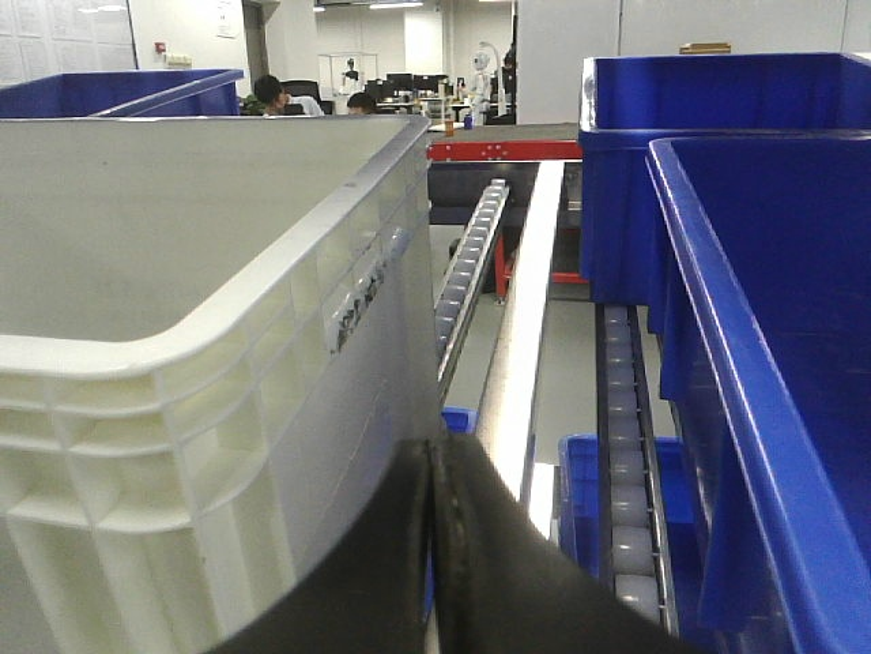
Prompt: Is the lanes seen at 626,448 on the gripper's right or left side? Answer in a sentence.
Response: The lateral correction needed for the lanes seen at 626,448 is to the right.

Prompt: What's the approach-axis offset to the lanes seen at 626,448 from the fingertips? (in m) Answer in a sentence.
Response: Projected onto the approach axis, the distance from the fingertips to the lanes seen at 626,448 comes to 0.304 m.

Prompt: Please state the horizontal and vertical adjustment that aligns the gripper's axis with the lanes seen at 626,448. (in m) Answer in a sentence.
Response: Aligning the claw with the lanes seen at 626,448 in gripper coordinates takes 0.138 m to the right and 0.195 m down.

